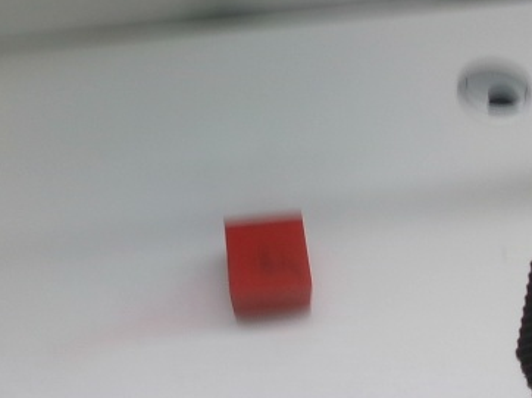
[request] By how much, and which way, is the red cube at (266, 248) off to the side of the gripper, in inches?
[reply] 0.6 inches right.
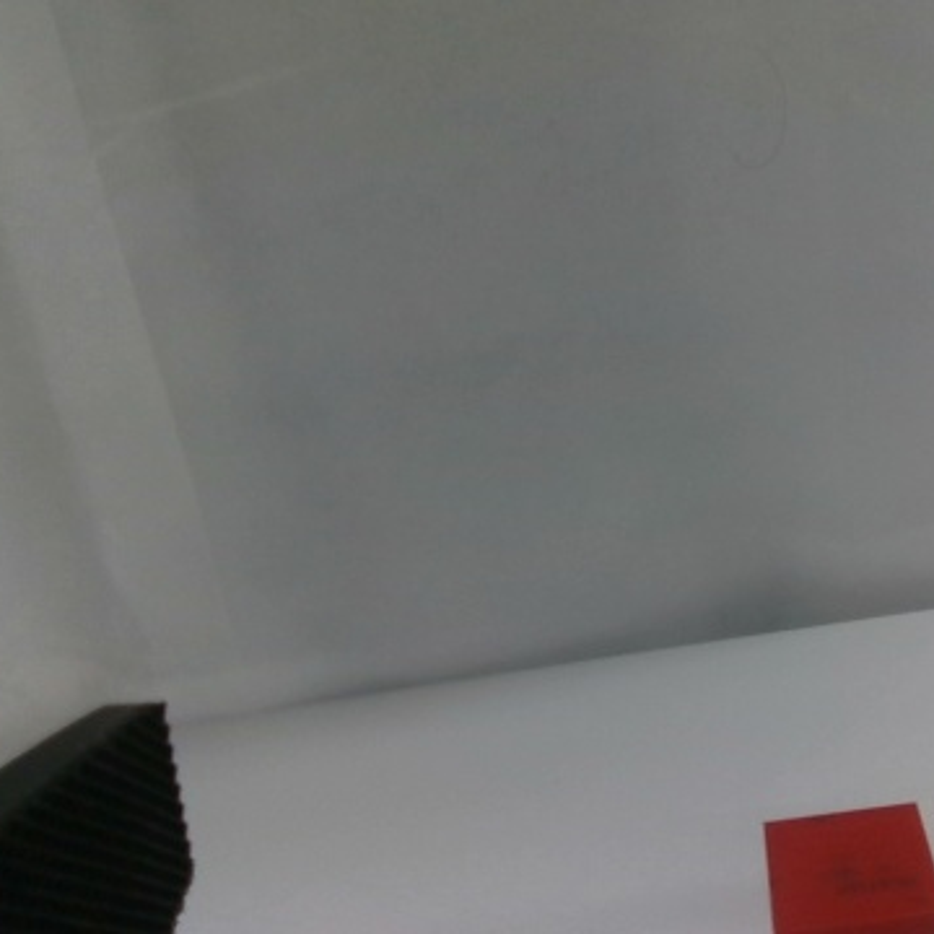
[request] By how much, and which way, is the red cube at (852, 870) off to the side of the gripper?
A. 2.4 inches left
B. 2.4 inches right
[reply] B
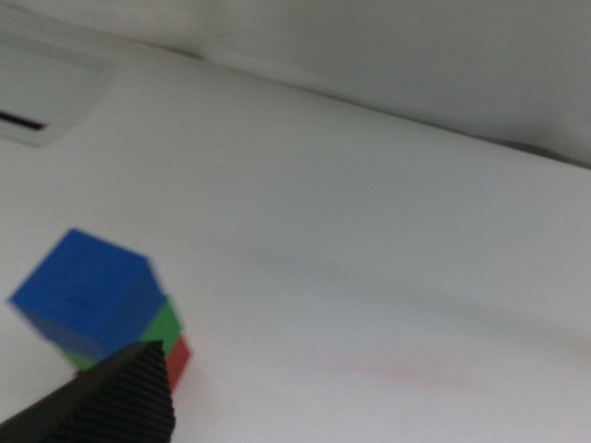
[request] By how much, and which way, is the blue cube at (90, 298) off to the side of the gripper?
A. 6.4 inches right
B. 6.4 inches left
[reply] B
